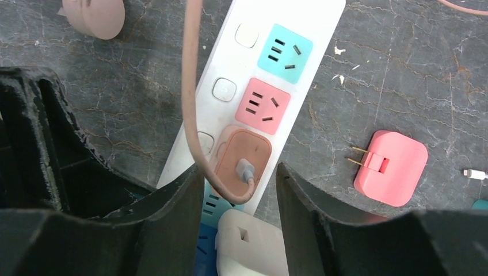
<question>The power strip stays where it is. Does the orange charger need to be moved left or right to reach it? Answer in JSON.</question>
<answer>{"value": "left"}</answer>
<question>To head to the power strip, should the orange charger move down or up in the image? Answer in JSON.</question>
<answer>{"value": "up"}</answer>
